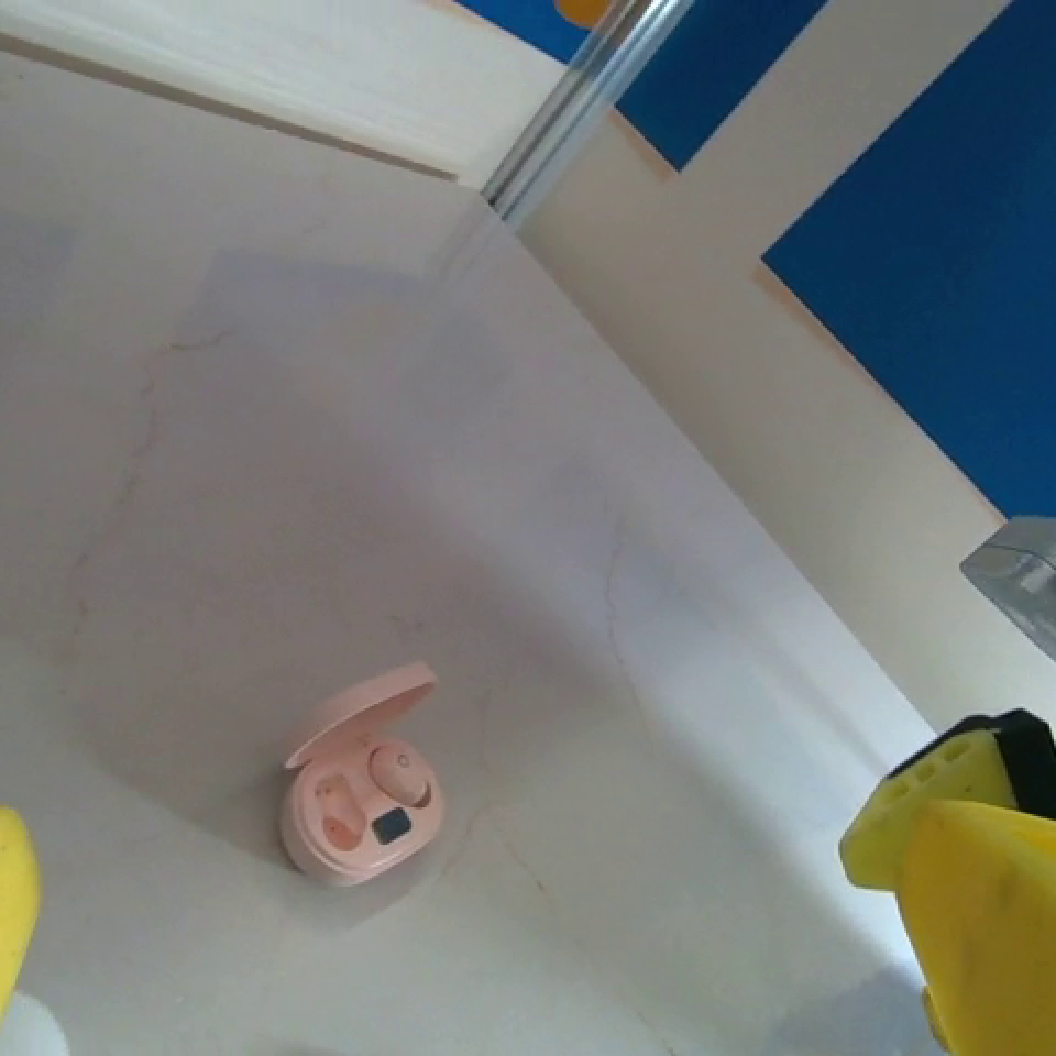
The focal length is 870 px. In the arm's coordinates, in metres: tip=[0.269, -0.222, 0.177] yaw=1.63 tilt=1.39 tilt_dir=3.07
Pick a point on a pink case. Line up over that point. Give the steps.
Pink case: pixel (348, 834)
Spot straight below the gripper: below the picture
Error right in the picture: about 0.058 m
Error up in the picture: about 0.095 m
Picture right, in the arm's axes = (cos(yaw), sin(yaw)) = (cos(1.63), sin(1.63)) = (-0.059, 0.998)
Picture up, in the arm's axes = (-sin(yaw), cos(yaw)) = (-0.998, -0.059)
Move = error right * picture right + error up * picture up = 0.058 * (-0.059, 0.998) + 0.095 * (-0.998, -0.059) = (-0.098, 0.052) m
Goal = tip + move = (0.269, -0.222) + (-0.098, 0.052) = (0.171, -0.170) m
Length of the move = sqrt((-0.098)^2 + 0.052^2) = 0.111 m
Already lined up (within 0.02 m)? 0.111 >= 0.02, so no
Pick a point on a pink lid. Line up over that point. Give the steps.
Pink lid: pixel (383, 698)
Spot straight below the gripper: below the picture
Error right in the picture: about 0.048 m
Error up in the picture: about 0.119 m
Picture right, in the arm's axes = (cos(yaw), sin(yaw)) = (cos(1.63), sin(1.63)) = (-0.059, 0.998)
Picture up, in the arm's axes = (-sin(yaw), cos(yaw)) = (-0.998, -0.059)
Move = error right * picture right + error up * picture up = 0.048 * (-0.059, 0.998) + 0.119 * (-0.998, -0.059) = (-0.122, 0.041) m
Goal = tip + move = (0.269, -0.222) + (-0.122, 0.041) = (0.147, -0.181) m
Length of the move = sqrt((-0.122)^2 + 0.041^2) = 0.129 m
Already lined up (within 0.02 m)? 0.129 >= 0.02, so no
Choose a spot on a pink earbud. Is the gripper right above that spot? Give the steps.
Pink earbud: pixel (397, 771)
Spot straight below the gripper: below the picture
Error right in the picture: about 0.070 m
Error up in the picture: about 0.119 m
Picture right, in the arm's axes = (cos(yaw), sin(yaw)) = (cos(1.63), sin(1.63)) = (-0.059, 0.998)
Picture up, in the arm's axes = (-sin(yaw), cos(yaw)) = (-0.998, -0.059)
Move = error right * picture right + error up * picture up = 0.070 * (-0.059, 0.998) + 0.119 * (-0.998, -0.059) = (-0.123, 0.063) m
Goal = tip + move = (0.269, -0.222) + (-0.123, 0.063) = (0.146, -0.159) m
Length of the move = sqrt((-0.123)^2 + 0.063^2) = 0.138 m
Lined up (within 0.02 m)? 0.138 >= 0.02, so no
